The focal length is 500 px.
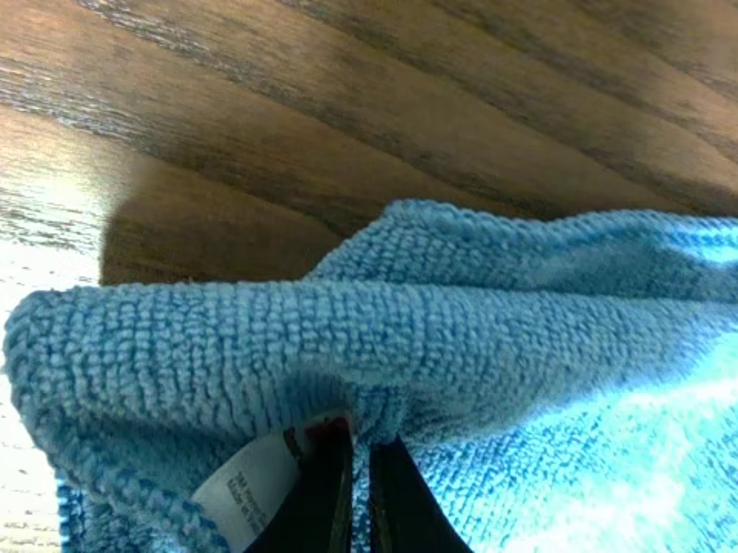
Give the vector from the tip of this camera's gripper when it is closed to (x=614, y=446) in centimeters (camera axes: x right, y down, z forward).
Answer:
(5.2, 0.0, 0.5)

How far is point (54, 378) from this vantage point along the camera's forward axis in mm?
66

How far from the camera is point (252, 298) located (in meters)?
0.073

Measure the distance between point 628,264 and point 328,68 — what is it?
65 mm

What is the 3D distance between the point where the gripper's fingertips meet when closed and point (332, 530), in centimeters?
3.4

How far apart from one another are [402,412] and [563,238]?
41 millimetres

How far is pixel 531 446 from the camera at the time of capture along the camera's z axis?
9.6 cm

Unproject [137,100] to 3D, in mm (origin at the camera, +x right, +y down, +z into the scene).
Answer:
(-35, -27, 74)

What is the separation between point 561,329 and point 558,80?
0.043 meters

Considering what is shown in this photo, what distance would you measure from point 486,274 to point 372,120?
0.032 meters

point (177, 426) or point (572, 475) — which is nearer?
point (177, 426)

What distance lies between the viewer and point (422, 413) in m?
0.084

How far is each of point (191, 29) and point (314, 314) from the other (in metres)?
0.046

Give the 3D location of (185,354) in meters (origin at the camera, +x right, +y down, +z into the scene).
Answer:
(-0.026, 0.011, 0.069)

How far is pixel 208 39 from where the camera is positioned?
74mm

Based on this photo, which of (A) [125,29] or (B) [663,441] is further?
(B) [663,441]

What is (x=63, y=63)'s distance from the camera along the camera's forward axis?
70 mm

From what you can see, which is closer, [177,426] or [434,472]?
[177,426]

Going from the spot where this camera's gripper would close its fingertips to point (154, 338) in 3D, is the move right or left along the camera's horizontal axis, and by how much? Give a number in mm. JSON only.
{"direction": "left", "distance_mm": 26}

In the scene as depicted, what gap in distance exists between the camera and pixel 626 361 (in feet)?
0.284

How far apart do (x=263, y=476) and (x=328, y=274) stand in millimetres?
34

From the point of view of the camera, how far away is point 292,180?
3.26 inches

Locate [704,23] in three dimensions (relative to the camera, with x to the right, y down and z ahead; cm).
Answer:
(6.0, -4.6, 9.1)

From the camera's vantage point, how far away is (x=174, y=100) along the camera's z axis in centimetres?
7.5
